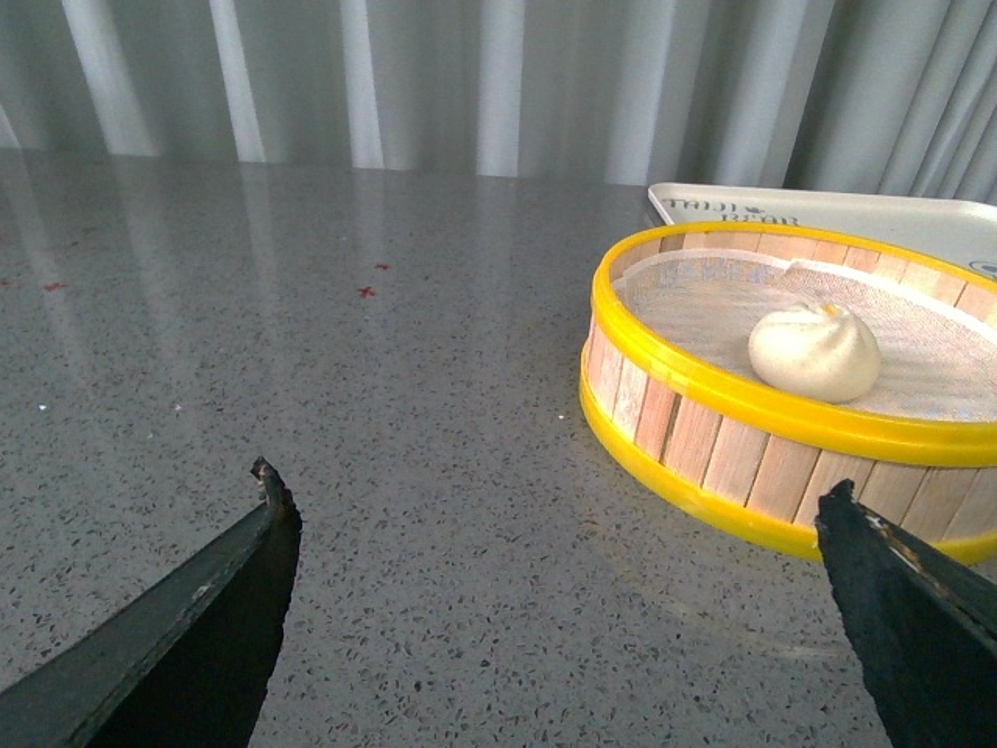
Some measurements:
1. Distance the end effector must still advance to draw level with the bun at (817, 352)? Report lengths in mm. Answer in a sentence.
In the pointing direction, the distance still to close between the jaws and the bun at (817, 352) is 170 millimetres.
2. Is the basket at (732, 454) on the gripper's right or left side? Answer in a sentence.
In this image, the basket at (732, 454) sits on the gripper's right.
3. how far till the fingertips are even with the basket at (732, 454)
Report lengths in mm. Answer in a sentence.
Ignoring sideways offset, the basket at (732, 454) is ahead of the fingertips along the approach axis by 115 millimetres.
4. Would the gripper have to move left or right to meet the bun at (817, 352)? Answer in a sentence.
The lateral correction needed for the bun at (817, 352) is to the right.
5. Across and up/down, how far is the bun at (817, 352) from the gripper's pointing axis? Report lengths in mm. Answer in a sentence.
To center the bun at (817, 352) on the tool axis, the gripper moves 135 millimetres to the right and 58 millimetres down.
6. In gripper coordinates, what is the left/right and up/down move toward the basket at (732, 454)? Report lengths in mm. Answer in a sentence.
The sideways and vertical offset from the gripper's axis to the basket at (732, 454) is 81 millimetres to the right and 73 millimetres down.
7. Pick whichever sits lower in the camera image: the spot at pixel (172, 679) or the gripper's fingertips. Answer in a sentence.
The spot at pixel (172, 679) is lower in the camera image.
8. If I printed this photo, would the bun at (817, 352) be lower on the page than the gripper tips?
No.
